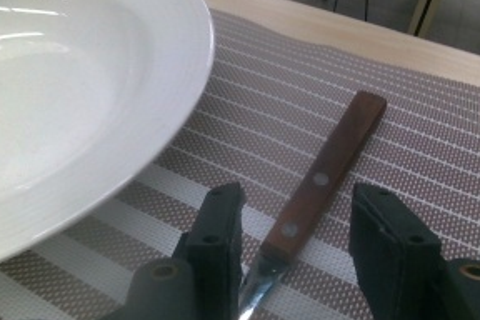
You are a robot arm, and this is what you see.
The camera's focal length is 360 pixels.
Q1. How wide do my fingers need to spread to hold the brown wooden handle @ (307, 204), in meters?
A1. 0.013 meters

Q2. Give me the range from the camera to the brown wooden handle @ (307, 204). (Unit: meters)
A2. 0.140 meters

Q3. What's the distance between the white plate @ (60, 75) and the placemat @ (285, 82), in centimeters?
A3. 11.7 centimeters

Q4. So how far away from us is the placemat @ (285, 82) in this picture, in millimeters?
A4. 195 millimeters

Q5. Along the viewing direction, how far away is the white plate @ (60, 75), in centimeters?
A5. 18.6 centimeters

